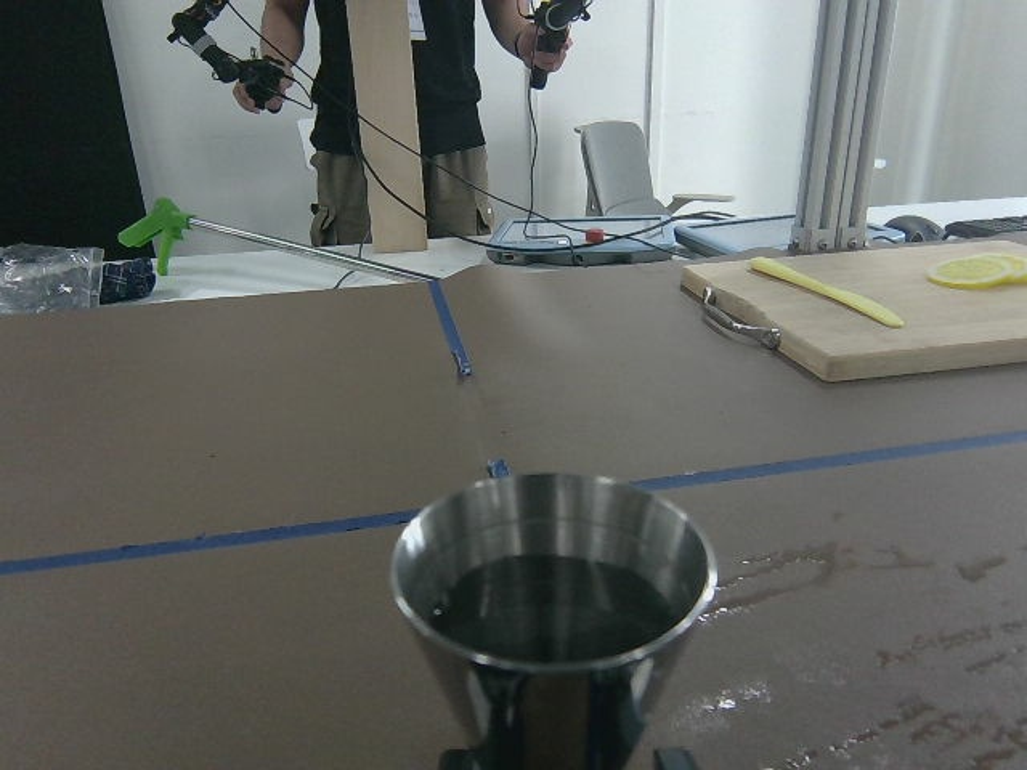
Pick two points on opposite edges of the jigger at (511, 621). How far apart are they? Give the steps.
True span ≈ 5.9 cm
Endpoints: (408, 621), (695, 621)
Span in pixels = 695 - 408 = 287 px
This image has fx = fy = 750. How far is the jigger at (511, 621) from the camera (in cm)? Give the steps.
Distance = focal length * true span / span in pixels = 750 * 5.9 / 287 = 15.4 cm
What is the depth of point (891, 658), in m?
0.249
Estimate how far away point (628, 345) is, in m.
0.528
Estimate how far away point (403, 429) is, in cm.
42.0
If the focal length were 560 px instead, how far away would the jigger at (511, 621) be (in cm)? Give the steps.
Distance = focal length * true span / span in pixels = 560 * 5.9 / 287 = 11.5 cm
